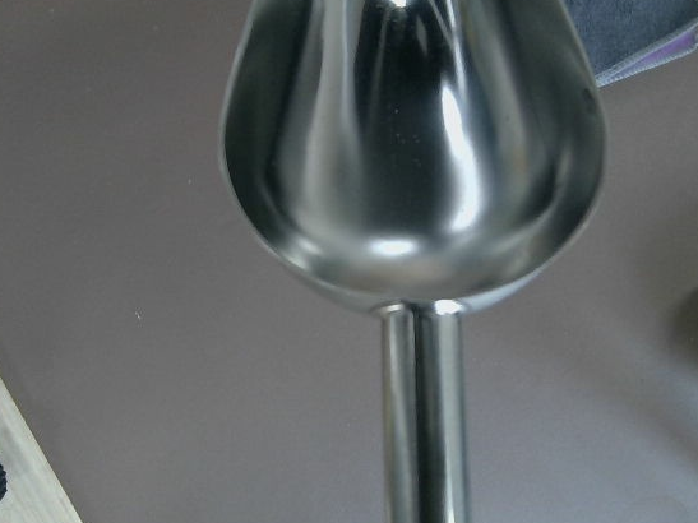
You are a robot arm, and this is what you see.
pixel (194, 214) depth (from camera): 37.9 centimeters
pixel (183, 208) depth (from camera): 37.8 centimeters
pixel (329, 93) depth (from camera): 12.9 centimeters
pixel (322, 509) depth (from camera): 42.2 centimeters
